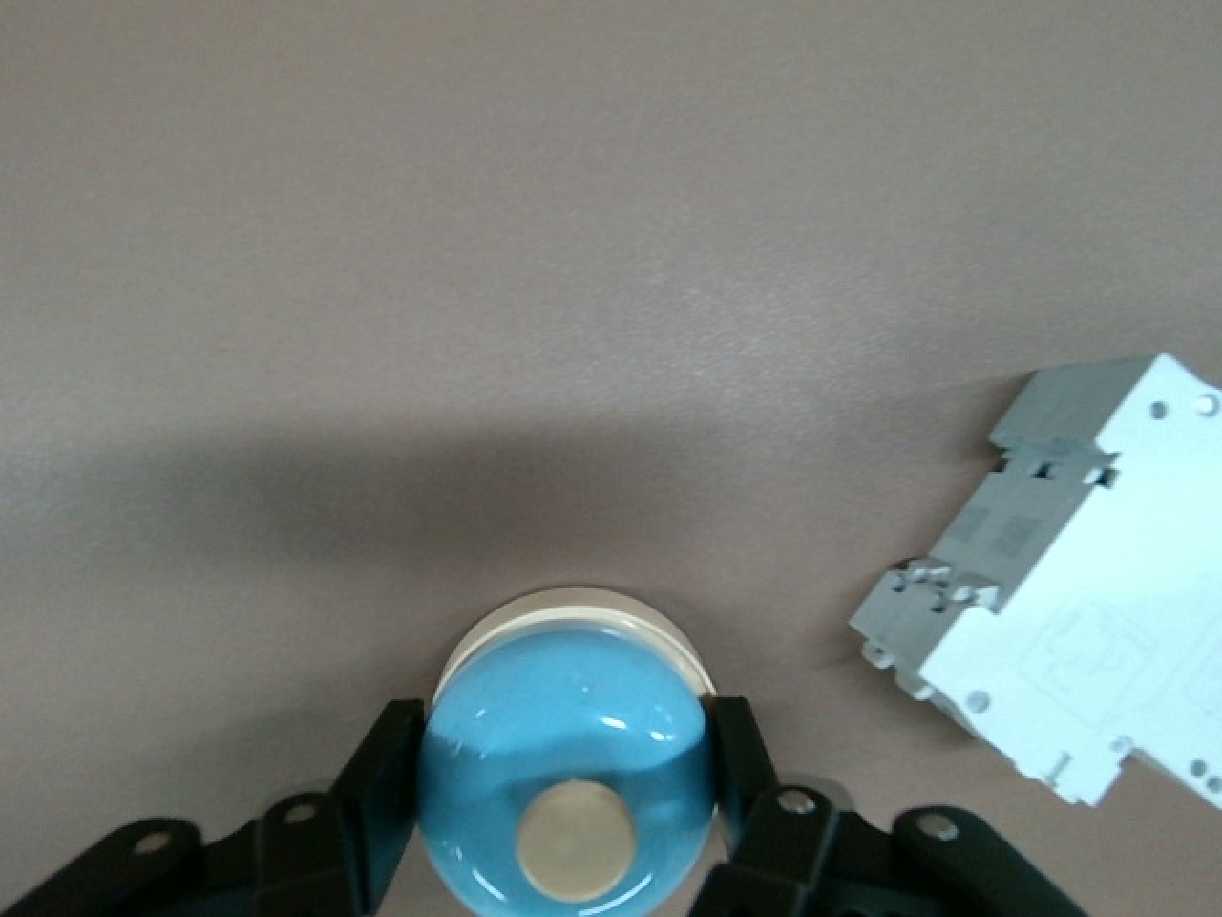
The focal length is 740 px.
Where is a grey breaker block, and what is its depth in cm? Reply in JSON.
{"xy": [1062, 614], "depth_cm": 13.1}
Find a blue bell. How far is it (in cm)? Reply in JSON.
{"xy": [569, 772], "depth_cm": 12.8}
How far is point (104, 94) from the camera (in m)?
0.150
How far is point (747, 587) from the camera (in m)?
0.162
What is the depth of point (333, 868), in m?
0.094
